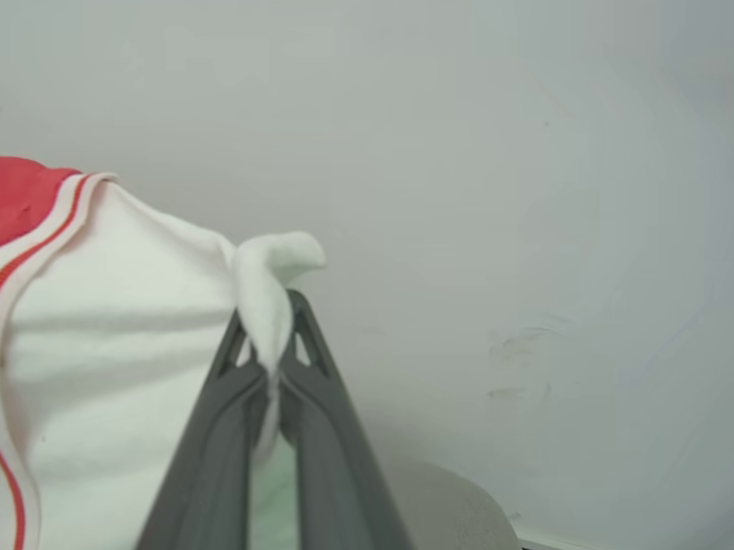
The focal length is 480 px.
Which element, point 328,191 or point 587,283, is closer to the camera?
point 328,191

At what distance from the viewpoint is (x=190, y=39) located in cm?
47.2

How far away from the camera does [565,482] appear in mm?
833

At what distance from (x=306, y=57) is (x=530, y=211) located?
0.305 meters

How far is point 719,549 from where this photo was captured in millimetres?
932

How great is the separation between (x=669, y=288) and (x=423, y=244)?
0.975 ft

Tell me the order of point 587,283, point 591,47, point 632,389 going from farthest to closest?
1. point 632,389
2. point 587,283
3. point 591,47

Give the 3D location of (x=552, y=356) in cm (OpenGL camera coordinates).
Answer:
(24.4, -11.0, -69.6)

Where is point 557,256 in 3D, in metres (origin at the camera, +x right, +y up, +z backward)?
(0.221, 0.022, -0.617)

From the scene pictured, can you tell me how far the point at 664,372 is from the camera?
0.712m

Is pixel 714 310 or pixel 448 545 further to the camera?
pixel 714 310

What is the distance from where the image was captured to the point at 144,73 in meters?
0.486

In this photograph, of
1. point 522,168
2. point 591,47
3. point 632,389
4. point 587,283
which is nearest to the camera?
point 591,47

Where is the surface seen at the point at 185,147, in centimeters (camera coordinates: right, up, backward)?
(-21.2, 15.1, -53.0)

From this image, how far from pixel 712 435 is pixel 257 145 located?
2.515 ft

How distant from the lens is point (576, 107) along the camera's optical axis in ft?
1.730

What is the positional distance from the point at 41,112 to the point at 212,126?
213 mm

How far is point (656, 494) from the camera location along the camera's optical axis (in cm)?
84.7

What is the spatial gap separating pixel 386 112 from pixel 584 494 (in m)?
0.708

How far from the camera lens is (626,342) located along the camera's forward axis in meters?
0.686

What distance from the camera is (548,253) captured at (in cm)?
61.5

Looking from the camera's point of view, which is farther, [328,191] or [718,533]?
[718,533]

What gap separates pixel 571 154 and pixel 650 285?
0.206 meters
